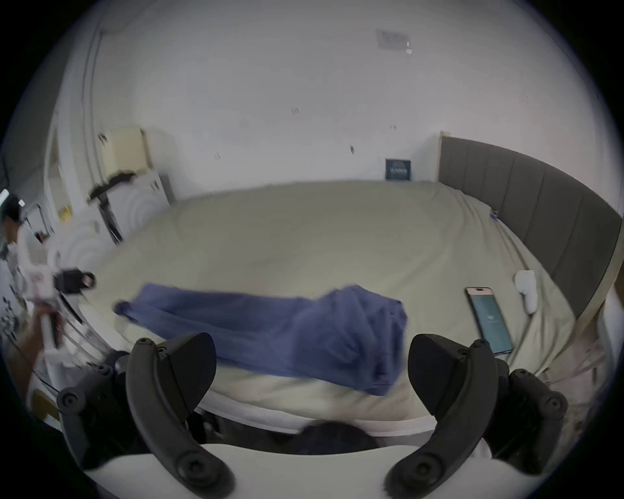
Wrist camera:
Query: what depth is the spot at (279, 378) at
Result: 23.2 centimeters
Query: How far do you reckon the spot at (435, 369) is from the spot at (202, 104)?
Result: 166.0 centimeters
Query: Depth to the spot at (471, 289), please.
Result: 29.8 centimeters
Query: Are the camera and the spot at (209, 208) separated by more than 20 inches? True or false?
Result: true
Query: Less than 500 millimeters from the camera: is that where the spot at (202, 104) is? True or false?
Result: false
